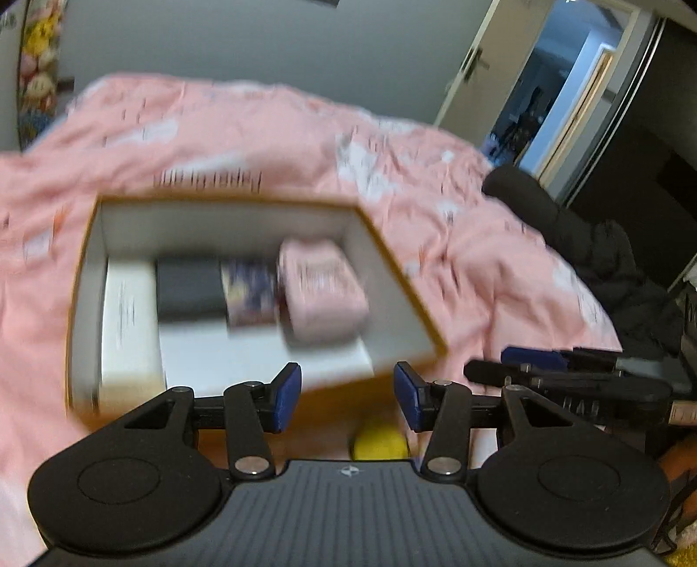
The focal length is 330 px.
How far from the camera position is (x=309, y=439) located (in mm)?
284

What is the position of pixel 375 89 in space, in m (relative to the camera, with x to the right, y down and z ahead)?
(0.167, -1.232, 1.819)

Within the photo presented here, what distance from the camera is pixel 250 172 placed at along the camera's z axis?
48.0 cm

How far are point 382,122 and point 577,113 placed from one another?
2.771 m

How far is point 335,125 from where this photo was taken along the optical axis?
64.2 cm

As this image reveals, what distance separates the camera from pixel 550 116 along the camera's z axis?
268.9cm

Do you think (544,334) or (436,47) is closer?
(544,334)

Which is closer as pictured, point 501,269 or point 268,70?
point 501,269

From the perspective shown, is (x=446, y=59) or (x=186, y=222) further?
(x=446, y=59)

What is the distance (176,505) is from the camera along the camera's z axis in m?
0.043

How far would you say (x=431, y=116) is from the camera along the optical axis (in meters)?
1.964

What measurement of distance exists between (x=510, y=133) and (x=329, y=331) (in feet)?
15.324

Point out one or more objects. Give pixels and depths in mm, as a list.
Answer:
- door (475, 60): 1605 mm
- orange cardboard box (401, 280): 329 mm
- white box (129, 319): 263 mm
- black flat box (188, 286): 312 mm
- pink pouch (324, 291): 349 mm

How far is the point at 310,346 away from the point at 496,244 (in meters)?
0.294

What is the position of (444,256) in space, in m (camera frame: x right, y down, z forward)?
(0.161, -0.045, 0.535)

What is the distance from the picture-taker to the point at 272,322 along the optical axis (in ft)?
1.156

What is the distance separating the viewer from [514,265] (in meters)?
0.386

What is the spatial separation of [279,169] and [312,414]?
1.297ft
